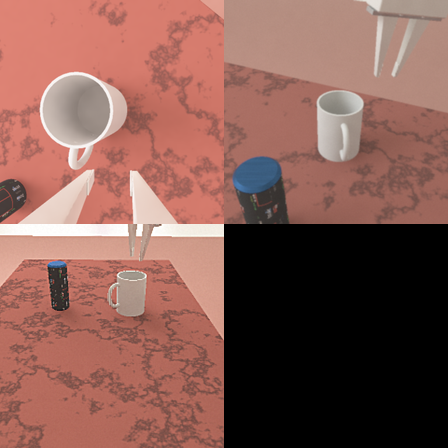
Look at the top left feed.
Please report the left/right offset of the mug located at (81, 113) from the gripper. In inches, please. left by 2.4 in
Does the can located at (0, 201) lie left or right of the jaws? left
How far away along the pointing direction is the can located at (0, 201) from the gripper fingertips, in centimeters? 13.4 cm
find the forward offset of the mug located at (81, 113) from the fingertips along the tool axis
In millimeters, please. 181 mm
